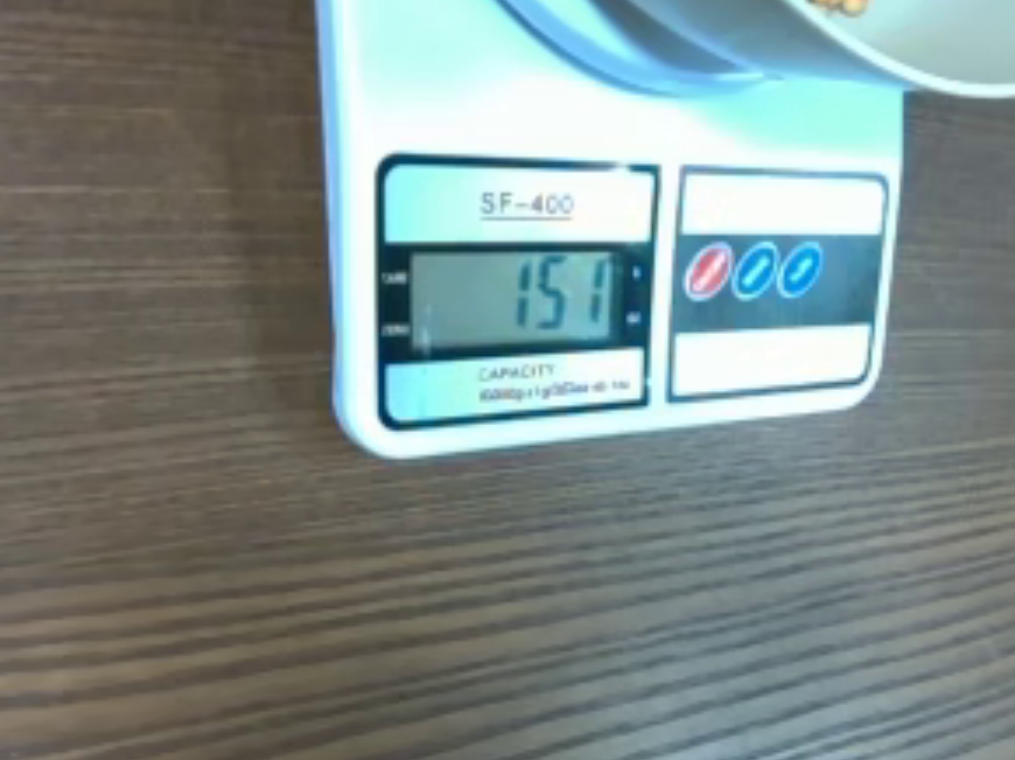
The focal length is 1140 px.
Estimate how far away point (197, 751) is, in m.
0.238
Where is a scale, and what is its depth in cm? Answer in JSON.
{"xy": [610, 204], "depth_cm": 25.1}
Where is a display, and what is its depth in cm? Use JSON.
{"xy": [495, 295], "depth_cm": 24.1}
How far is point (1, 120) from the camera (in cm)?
20.3
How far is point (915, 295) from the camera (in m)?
0.337
